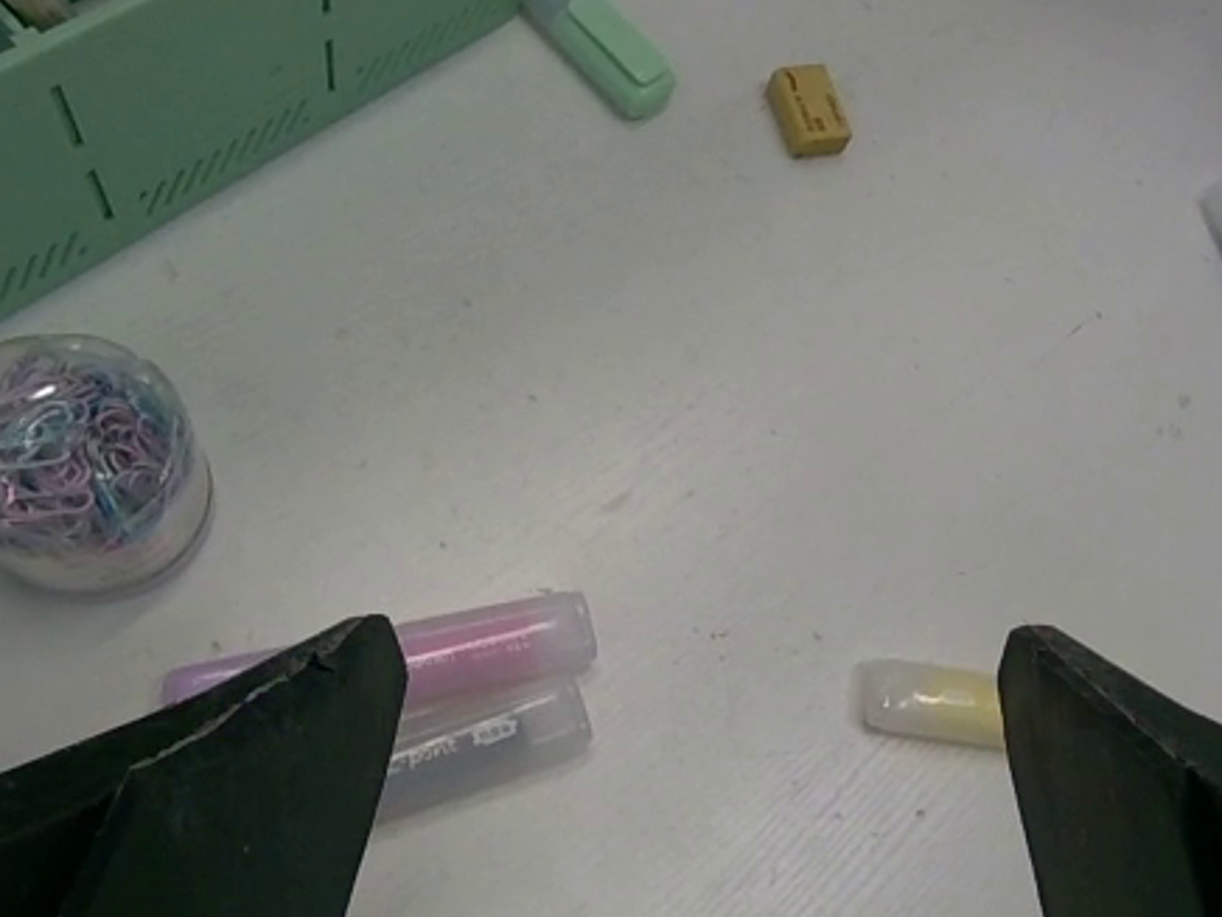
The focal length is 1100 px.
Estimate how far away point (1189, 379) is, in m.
0.442
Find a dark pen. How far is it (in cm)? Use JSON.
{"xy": [463, 744], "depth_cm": 30.8}
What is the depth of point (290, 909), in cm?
11.5
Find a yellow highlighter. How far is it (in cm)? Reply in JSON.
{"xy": [934, 702], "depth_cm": 35.6}
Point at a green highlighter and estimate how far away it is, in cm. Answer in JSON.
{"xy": [595, 43], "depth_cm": 38.9}
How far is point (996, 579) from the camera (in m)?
0.389
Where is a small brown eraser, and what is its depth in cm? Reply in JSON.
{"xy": [814, 110], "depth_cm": 41.1}
